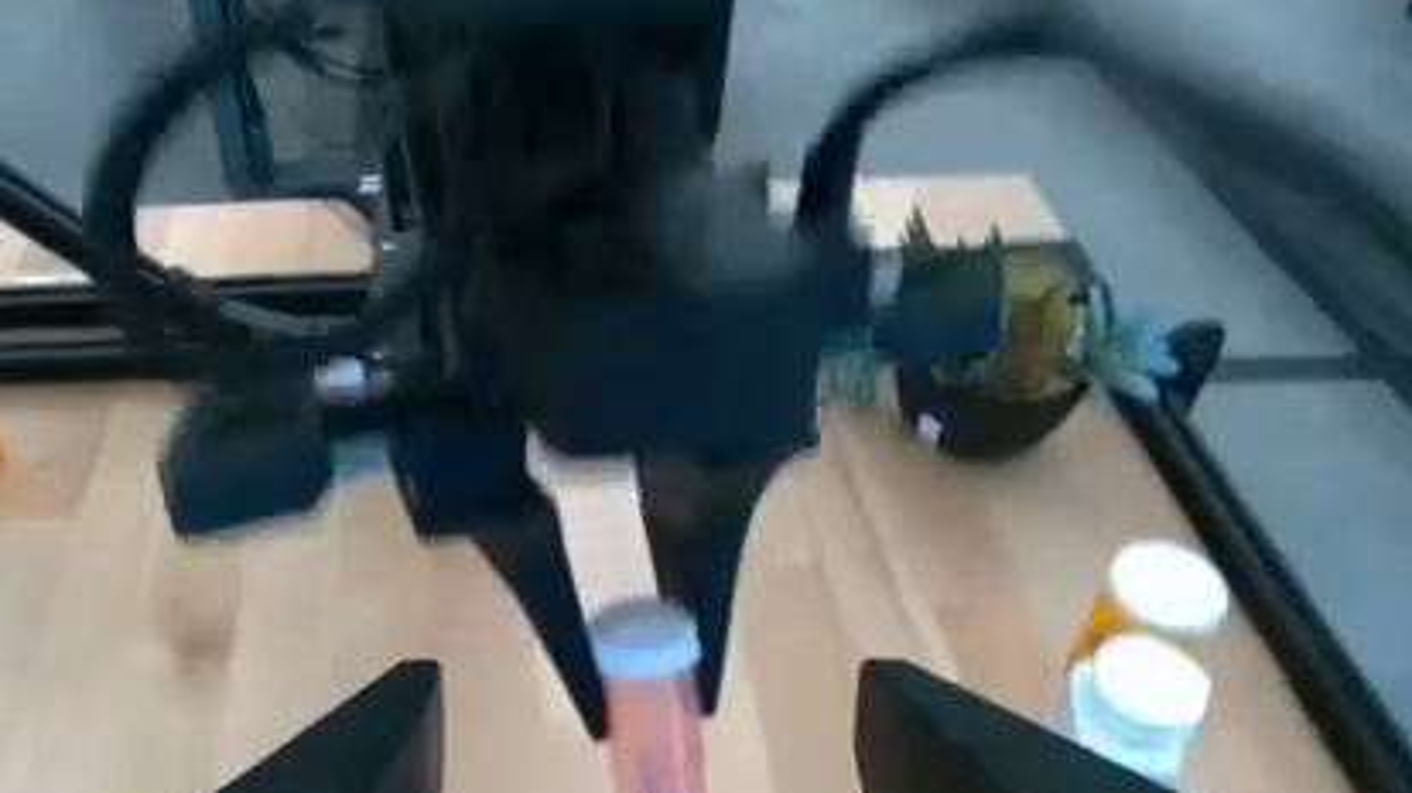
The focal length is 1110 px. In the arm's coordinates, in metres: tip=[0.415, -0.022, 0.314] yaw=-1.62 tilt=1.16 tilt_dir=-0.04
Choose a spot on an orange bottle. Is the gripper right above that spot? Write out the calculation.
Orange bottle: pixel (641, 630)
Spot straight below the gripper: below the image
Gap right in the image ≈ 0.008 m
Gap up in the image ≈ 0.104 m
Image right, in the arm's axes = (cos(yaw), sin(yaw)) = (cos(-1.62), sin(-1.62)) = (-0.049, -0.999)
Image up, in the arm's axes = (-sin(yaw), cos(yaw)) = (0.999, -0.049)
Move = gap right · image right + gap up · image up = 0.008 · (-0.049, -0.999) + 0.104 · (0.999, -0.049) = (0.104, -0.013) m
New position = tip + move = (0.415, -0.022) + (0.104, -0.013) = (0.519, -0.035) m
Distance to move = √(0.104² + (-0.013)²) = 0.105 m
Lined up (within 0.02 m)? 0.105 ≥ 0.02, so no
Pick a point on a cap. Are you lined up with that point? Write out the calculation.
Cap: pixel (1167, 586)
Spot straight below the gripper: below the image
Gap right in the image ≈ 0.236 m
Gap up in the image ≈ 0.244 m
Image right, in the arm's axes = (cos(yaw), sin(yaw)) = (cos(-1.62), sin(-1.62)) = (-0.049, -0.999)
Image up, in the arm's axes = (-sin(yaw), cos(yaw)) = (0.999, -0.049)
Move = gap right · image right + gap up · image up = 0.236 · (-0.049, -0.999) + 0.244 · (0.999, -0.049) = (0.232, -0.248) m
New position = tip + move = (0.415, -0.022) + (0.232, -0.248) = (0.647, -0.270) m
Distance to move = √(0.232² + (-0.248)²) = 0.340 m
Lined up (within 0.02 m)? 0.340 ≥ 0.02, so no
